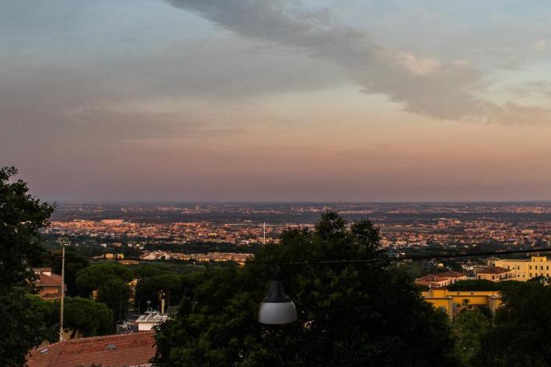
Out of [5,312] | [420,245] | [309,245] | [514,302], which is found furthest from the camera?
[420,245]

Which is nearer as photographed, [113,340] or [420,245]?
[113,340]

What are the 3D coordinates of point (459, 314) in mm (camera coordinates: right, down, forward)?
(12099, 8583, 54007)

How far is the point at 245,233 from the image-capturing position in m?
71.6

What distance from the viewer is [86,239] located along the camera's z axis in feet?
239

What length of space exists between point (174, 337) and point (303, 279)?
332 centimetres

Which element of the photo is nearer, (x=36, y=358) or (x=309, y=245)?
(x=309, y=245)

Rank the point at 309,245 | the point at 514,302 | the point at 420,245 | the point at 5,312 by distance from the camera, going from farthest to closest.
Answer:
1. the point at 420,245
2. the point at 514,302
3. the point at 309,245
4. the point at 5,312

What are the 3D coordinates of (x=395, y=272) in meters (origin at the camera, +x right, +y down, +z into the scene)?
(3.00, 2.22, 20.55)

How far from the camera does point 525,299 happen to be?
24.3 m

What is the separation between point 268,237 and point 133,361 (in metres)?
24.4

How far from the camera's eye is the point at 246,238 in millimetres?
54346

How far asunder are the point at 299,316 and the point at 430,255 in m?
9.77

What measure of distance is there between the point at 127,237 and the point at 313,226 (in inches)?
2165

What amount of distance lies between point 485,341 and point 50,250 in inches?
519

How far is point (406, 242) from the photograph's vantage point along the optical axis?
76254 millimetres

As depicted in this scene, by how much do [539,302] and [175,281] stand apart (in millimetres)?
60591

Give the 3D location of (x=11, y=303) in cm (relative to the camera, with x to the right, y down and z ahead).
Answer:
(-505, 228, 1644)

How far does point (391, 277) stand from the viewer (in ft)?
66.2

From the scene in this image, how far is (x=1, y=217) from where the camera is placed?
16933 millimetres

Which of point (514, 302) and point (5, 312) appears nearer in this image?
point (5, 312)

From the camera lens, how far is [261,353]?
18.3 m

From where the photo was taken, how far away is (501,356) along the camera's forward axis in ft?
80.9
